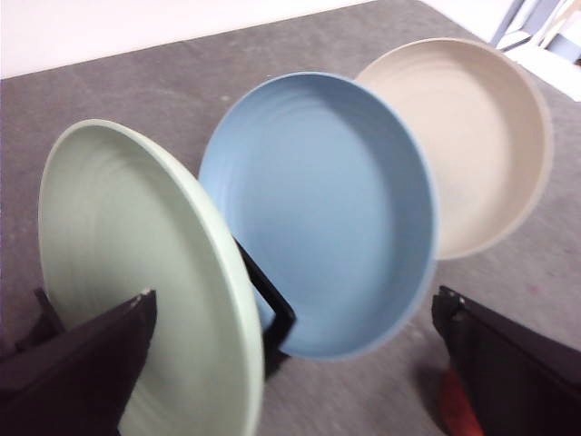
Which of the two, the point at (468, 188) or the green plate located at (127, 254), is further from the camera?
the point at (468, 188)
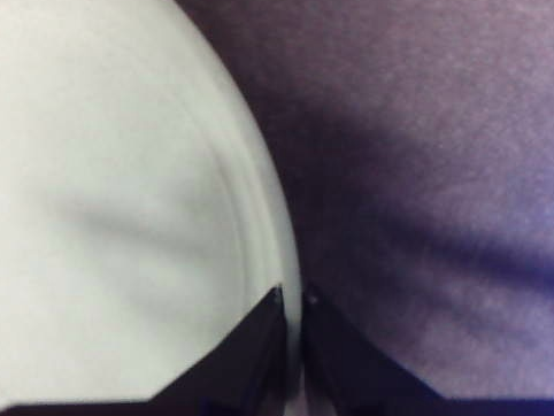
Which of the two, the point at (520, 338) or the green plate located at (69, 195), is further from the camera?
the green plate located at (69, 195)
